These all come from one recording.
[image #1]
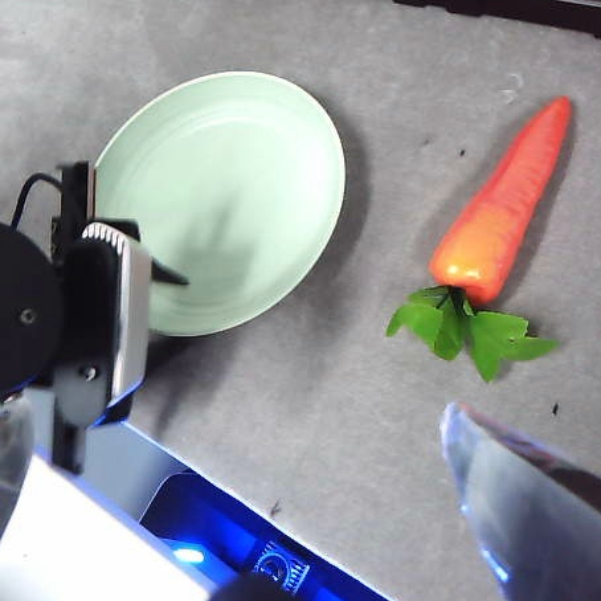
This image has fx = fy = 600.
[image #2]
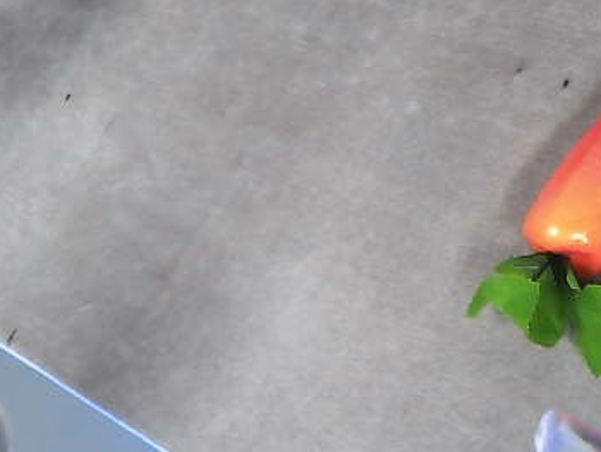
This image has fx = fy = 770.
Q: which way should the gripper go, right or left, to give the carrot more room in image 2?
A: Left
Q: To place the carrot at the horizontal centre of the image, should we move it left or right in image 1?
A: Left
